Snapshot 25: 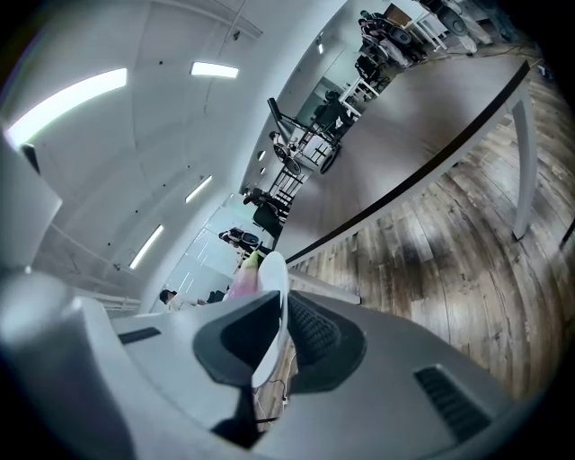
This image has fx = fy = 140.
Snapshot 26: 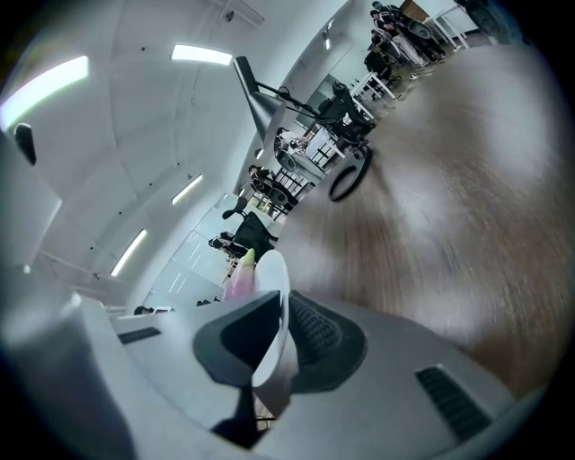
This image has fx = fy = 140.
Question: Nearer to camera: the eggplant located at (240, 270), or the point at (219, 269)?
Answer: the eggplant located at (240, 270)

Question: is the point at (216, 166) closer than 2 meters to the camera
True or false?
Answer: false

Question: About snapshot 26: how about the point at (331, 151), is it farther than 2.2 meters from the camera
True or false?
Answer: true

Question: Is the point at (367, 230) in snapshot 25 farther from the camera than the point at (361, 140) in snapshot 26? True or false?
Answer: true

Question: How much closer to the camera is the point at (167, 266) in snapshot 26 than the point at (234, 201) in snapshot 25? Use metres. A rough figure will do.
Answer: 1.9 meters

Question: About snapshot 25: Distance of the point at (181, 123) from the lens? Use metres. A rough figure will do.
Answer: 2.4 meters

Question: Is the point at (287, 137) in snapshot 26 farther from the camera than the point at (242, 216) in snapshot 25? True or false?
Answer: false

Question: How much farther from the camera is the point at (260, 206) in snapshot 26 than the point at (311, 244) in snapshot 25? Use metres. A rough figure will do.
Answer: 4.2 meters

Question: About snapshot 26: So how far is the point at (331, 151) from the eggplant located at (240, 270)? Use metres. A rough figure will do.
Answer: 4.0 meters

